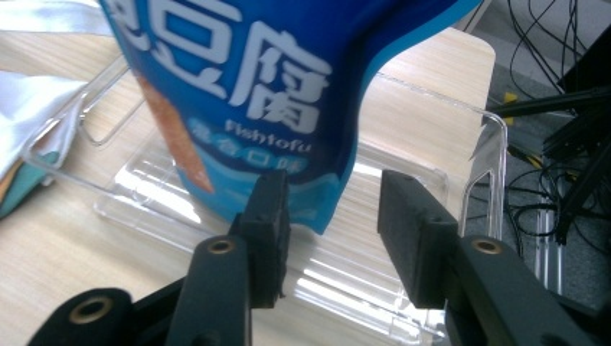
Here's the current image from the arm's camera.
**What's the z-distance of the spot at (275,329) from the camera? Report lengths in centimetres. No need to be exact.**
21 centimetres.

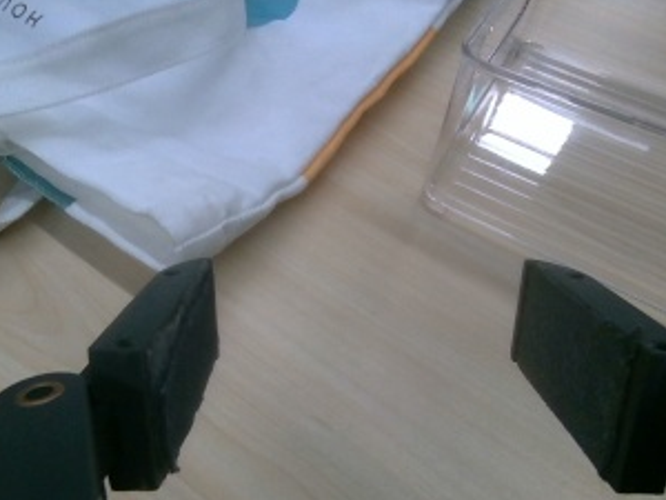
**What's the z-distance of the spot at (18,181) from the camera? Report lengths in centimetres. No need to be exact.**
22 centimetres.

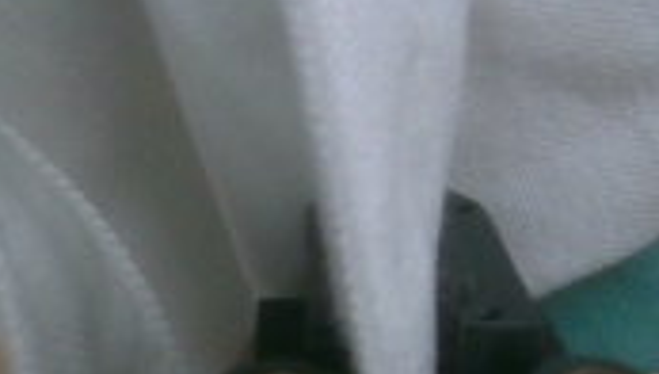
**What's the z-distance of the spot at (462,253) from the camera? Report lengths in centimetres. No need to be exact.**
9 centimetres.

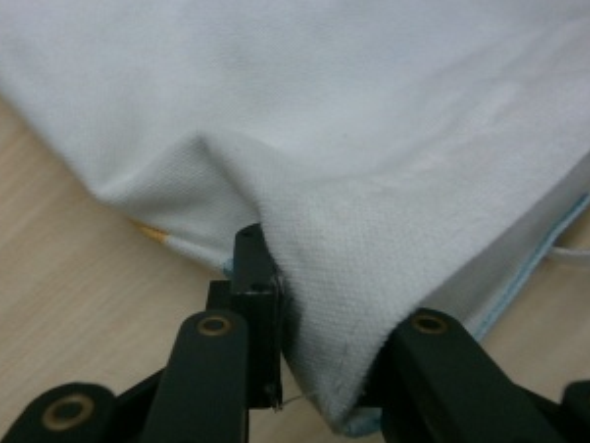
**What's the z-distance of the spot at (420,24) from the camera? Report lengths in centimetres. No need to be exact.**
17 centimetres.

